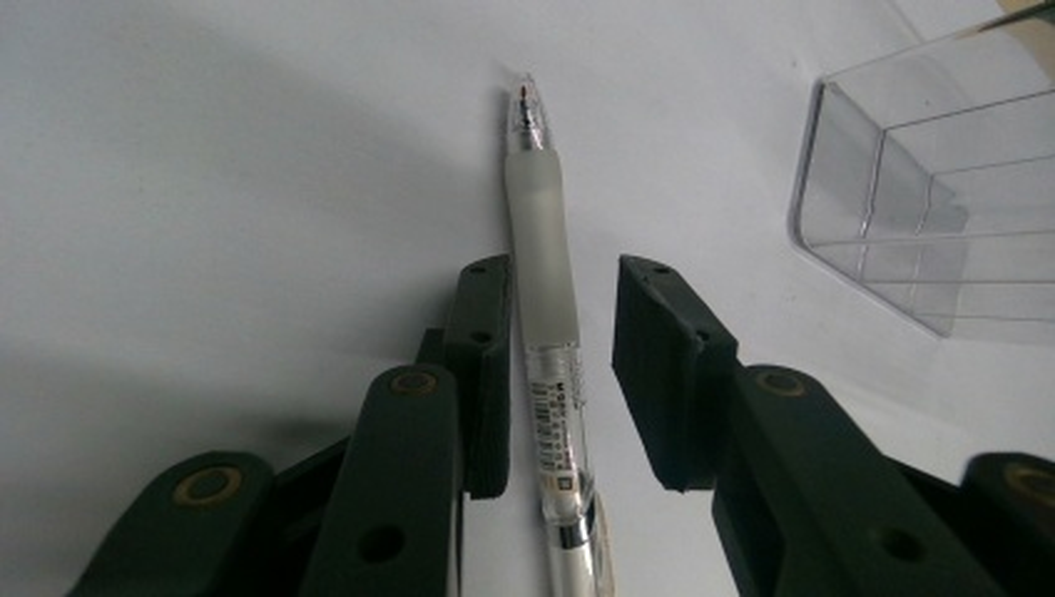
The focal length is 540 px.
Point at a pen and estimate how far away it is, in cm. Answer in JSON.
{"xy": [576, 536], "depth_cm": 11.4}
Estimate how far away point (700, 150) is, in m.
0.147
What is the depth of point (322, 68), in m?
0.094
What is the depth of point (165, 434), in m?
0.083
